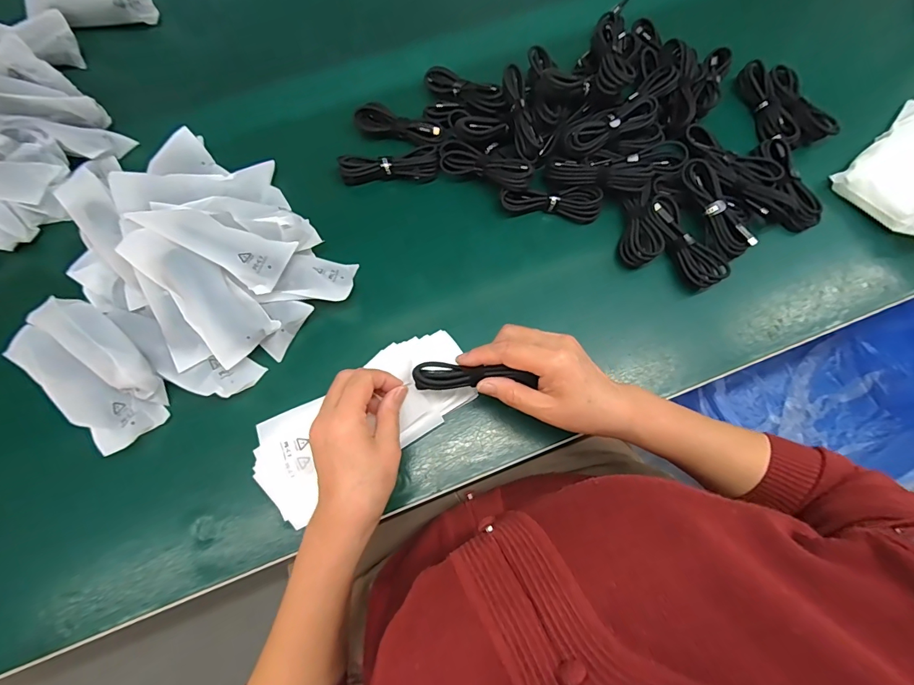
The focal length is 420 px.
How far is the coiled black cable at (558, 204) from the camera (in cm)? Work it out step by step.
Opposite edges: (501, 204), (601, 204)
Physical size ≈ 11.2 cm
Size in pixels = 601 - 501 = 100 px
Depth = focal length · physical size / size in pixels = 420 · 11.2 / 100 = 47.0 cm
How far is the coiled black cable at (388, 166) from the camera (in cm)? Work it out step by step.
Opposite edges: (339, 174), (439, 161)
Physical size ≈ 11.3 cm
Size in pixels = √((439 - 339)² + (174 - 161)²) = 101 px
Depth = focal length · physical size / size in pixels = 420 · 11.3 / 101 = 47.0 cm
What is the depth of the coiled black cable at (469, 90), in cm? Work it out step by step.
Opposite edges: (424, 78), (505, 106)
Physical size ≈ 9.9 cm
Size in pixels = √((505 - 424)² + (106 - 78)²) = 86 px
Depth = focal length · physical size / size in pixels = 420 · 9.9 / 86 = 48.3 cm
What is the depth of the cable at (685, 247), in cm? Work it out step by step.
Opposite edges: (651, 206), (727, 277)
Physical size ≈ 11.1 cm
Size in pixels = √((727 - 651)² + (277 - 206)²) = 104 px
Depth = focal length · physical size / size in pixels = 420 · 11.1 / 104 = 44.8 cm
